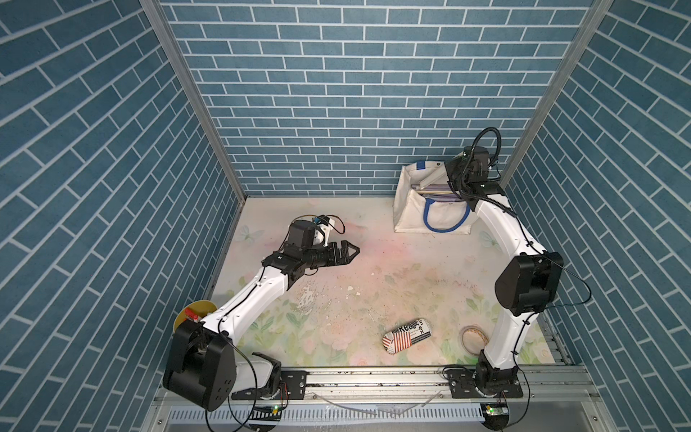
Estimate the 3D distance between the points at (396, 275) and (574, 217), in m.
0.59
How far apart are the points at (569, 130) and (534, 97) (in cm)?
17.3
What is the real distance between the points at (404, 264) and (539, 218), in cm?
52.3
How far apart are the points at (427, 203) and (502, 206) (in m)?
0.33
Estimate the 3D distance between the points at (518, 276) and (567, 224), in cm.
49.9
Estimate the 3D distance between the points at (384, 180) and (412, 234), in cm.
27.7
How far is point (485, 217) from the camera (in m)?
0.63
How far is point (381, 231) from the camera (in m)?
1.11
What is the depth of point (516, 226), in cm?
57.0
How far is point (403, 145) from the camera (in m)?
1.05
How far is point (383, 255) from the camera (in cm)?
103.7
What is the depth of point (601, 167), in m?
0.72
